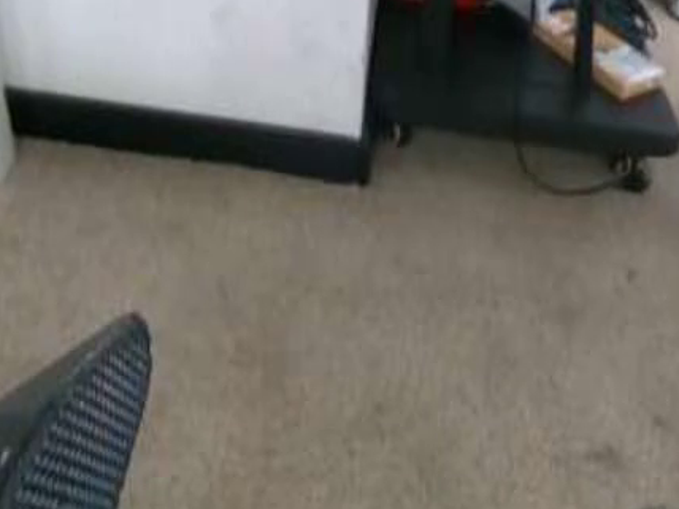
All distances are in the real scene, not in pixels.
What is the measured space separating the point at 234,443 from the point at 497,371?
26.2 cm

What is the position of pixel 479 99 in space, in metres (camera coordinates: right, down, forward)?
(0.184, -0.148, 0.967)

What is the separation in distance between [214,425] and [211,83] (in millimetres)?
351

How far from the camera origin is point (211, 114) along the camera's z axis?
93.1cm

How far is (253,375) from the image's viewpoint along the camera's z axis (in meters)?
0.727

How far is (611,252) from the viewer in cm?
89.9

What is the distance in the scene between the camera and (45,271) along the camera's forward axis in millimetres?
805

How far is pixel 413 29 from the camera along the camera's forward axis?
42.00 inches

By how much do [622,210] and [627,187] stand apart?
46 millimetres

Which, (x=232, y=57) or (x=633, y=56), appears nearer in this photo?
(x=232, y=57)

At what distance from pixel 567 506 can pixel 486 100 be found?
1.463ft

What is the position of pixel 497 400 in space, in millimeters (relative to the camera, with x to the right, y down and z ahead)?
(154, 106, 726)

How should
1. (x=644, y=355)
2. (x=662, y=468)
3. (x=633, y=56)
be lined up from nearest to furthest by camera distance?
(x=662, y=468), (x=644, y=355), (x=633, y=56)

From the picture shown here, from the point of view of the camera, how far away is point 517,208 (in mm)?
942

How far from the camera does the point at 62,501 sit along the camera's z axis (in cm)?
10.0

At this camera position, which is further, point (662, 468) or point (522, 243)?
point (522, 243)

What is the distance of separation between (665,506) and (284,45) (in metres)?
0.542

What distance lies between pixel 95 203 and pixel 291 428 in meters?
0.340

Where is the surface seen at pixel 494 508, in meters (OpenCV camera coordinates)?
(0.134, 0.163, 0.644)

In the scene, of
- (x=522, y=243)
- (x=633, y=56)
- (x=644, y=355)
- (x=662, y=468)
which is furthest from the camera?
(x=633, y=56)

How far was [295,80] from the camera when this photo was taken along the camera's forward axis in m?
0.902

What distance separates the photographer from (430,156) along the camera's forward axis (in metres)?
1.001

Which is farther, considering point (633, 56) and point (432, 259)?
point (633, 56)
